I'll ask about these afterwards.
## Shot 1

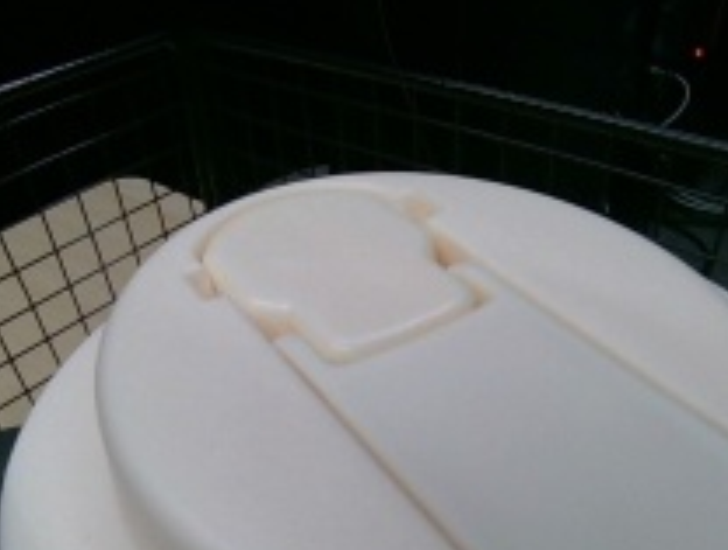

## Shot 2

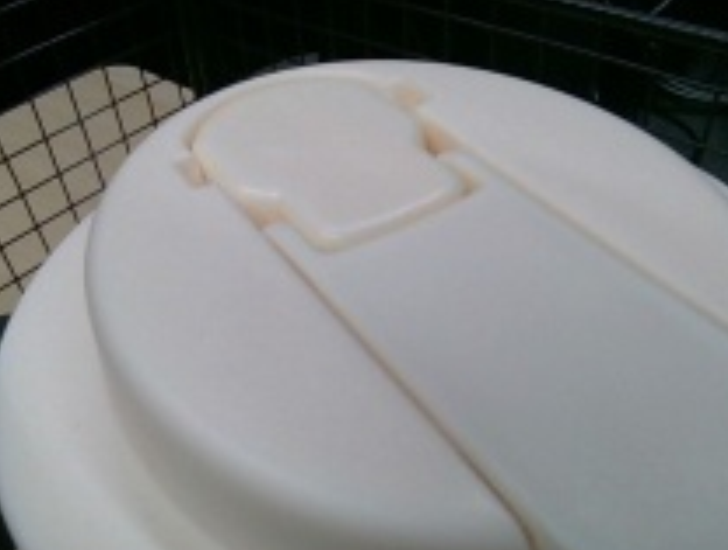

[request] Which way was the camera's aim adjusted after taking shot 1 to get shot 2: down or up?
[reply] down
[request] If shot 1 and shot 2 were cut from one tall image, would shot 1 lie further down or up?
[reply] up
